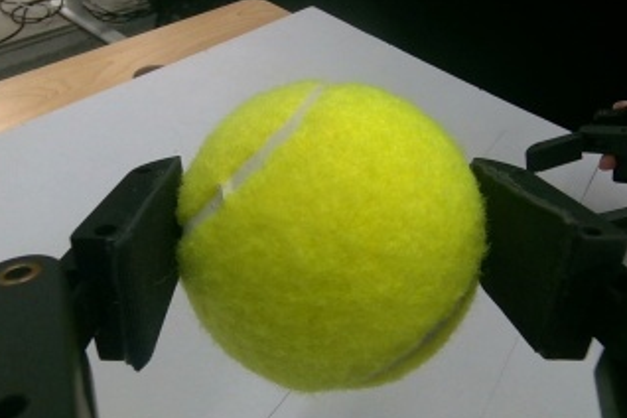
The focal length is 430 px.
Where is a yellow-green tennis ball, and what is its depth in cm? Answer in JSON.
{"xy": [330, 208], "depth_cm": 7.8}
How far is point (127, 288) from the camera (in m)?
0.08
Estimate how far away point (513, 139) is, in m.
0.44
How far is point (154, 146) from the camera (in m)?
0.35
